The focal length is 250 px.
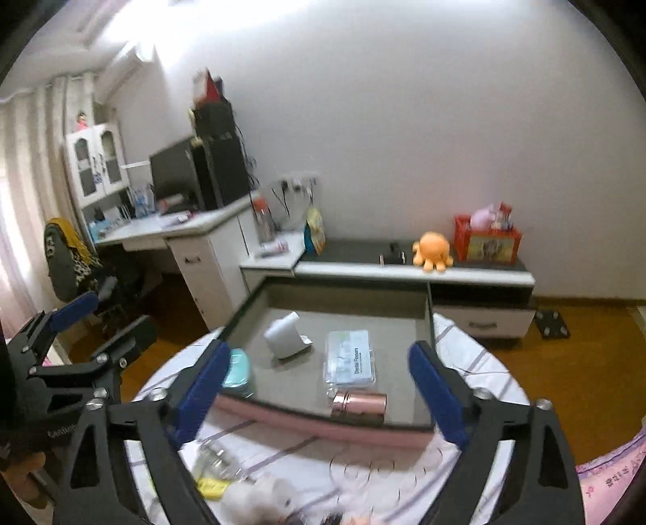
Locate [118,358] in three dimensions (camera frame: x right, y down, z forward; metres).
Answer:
(-0.105, 0.043, 0.095)

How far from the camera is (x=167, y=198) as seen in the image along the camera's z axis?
1.43m

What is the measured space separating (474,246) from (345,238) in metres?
0.71

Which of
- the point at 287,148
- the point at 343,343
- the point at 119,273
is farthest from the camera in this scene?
the point at 119,273

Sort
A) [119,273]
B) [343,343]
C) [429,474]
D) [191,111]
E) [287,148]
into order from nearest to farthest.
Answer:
[429,474] → [343,343] → [191,111] → [287,148] → [119,273]

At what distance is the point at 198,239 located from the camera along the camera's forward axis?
102.1 centimetres

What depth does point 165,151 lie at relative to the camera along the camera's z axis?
1.25 m

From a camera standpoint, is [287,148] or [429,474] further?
[287,148]

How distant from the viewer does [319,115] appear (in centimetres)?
106.8

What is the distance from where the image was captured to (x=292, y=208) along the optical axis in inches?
54.36

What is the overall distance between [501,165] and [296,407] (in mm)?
1343

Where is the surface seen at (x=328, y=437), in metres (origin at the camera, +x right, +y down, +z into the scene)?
(0.011, 0.169, 0.222)

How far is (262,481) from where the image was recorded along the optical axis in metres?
0.18

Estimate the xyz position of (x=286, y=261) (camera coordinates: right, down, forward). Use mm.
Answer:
(-148, -74, 1182)

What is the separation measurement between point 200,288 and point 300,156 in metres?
0.88

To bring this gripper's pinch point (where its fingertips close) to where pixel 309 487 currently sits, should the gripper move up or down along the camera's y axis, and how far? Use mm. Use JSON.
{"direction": "down", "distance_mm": 168}

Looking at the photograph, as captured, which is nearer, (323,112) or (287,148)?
(323,112)

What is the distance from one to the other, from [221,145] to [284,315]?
106.3 cm

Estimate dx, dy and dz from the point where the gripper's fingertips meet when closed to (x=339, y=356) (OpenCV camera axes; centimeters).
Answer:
(2.5, 5.8, 15.5)

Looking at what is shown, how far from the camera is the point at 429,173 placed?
3.494 ft

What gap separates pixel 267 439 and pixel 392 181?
1210 mm

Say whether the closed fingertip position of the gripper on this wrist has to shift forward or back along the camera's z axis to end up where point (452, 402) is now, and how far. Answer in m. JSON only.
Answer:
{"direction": "back", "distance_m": 0.060}

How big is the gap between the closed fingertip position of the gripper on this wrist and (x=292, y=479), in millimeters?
178

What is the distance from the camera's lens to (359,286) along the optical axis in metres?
0.38

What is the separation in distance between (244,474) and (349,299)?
0.29 meters

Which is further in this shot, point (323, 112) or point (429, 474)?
point (323, 112)

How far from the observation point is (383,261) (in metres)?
1.07
